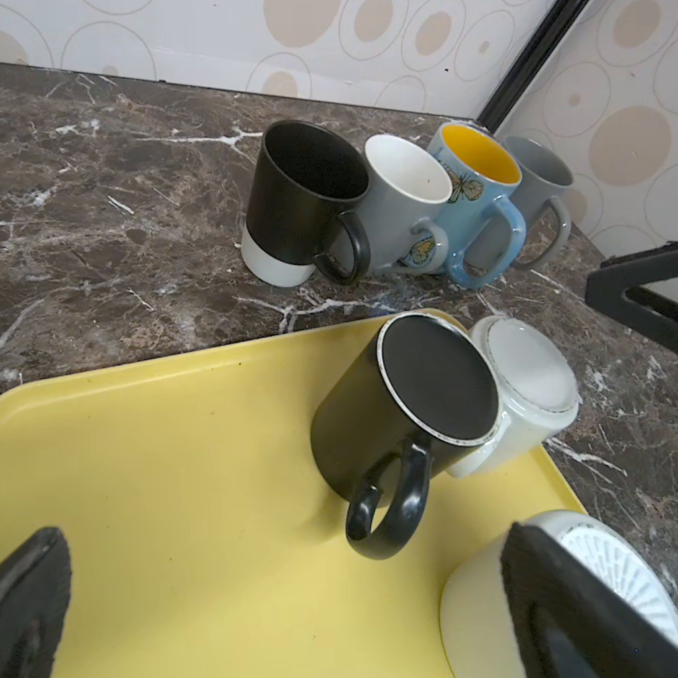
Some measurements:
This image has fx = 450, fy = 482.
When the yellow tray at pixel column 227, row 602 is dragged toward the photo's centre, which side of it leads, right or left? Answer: right
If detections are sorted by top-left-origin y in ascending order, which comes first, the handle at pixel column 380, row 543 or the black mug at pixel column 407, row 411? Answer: the black mug
